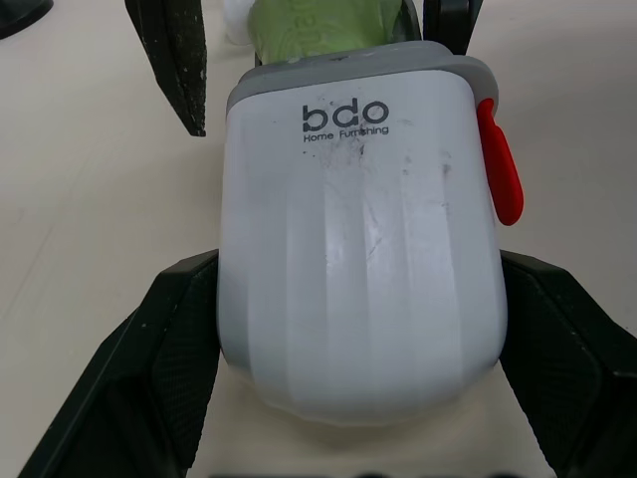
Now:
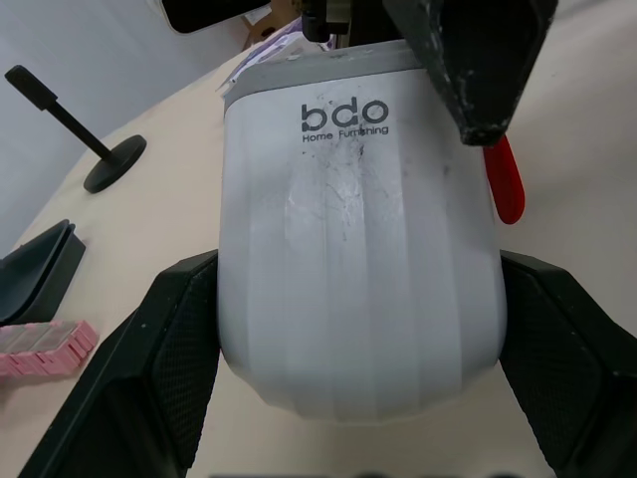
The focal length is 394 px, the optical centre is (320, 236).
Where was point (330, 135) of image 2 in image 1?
moved
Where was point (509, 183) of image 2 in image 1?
on the gripper
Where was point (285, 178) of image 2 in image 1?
moved
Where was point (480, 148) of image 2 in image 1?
on the gripper
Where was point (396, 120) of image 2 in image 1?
moved
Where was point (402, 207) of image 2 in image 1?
moved
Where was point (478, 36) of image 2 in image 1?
out of view
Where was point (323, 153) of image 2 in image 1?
moved
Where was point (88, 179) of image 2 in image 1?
out of view
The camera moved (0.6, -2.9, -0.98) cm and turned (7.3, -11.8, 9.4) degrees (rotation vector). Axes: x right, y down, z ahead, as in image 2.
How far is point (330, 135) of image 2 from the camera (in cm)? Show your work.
Same point in image 1: it moved, so can't triangulate
Depth by eye ≈ 7.9 cm
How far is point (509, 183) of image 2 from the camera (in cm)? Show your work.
Same point in image 1: it moves with the camera, so can't triangulate
Depth by eye ≈ 9.9 cm
